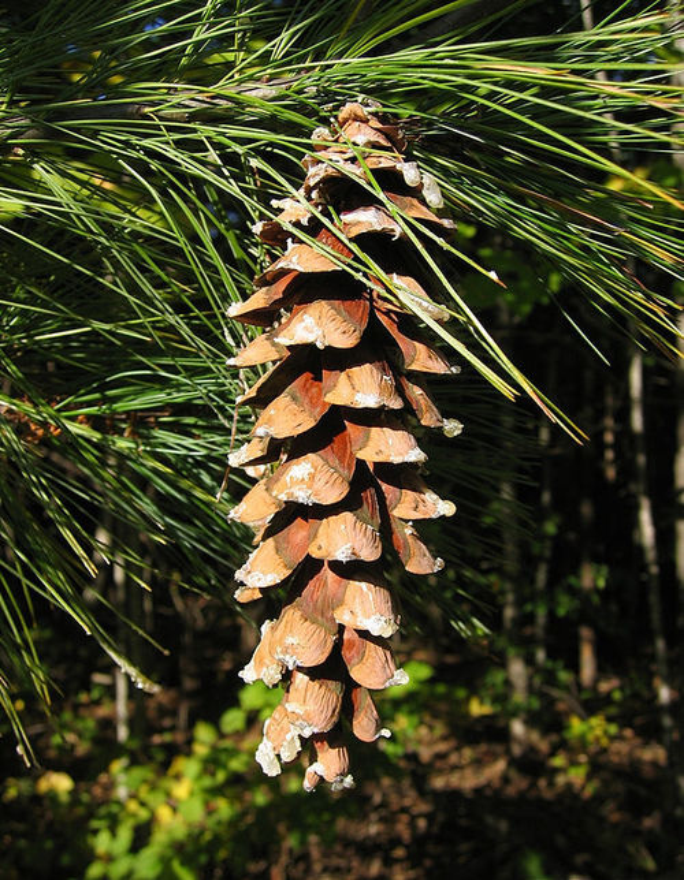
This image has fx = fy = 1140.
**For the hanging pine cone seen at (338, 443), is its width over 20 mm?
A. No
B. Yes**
B. Yes

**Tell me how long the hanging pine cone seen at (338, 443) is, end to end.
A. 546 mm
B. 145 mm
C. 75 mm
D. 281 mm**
B. 145 mm

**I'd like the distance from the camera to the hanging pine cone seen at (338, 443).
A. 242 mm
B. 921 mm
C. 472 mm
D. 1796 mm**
A. 242 mm

